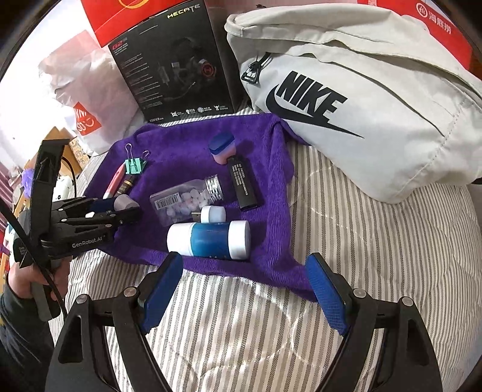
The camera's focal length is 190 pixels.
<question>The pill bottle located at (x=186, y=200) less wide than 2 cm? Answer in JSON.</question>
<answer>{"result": false}</answer>
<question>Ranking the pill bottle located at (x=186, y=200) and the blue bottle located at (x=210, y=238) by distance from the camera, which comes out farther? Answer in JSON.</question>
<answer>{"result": "pill bottle"}</answer>
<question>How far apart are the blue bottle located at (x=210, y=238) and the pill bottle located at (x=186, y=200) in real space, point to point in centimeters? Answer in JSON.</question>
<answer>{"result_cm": 5.7}</answer>
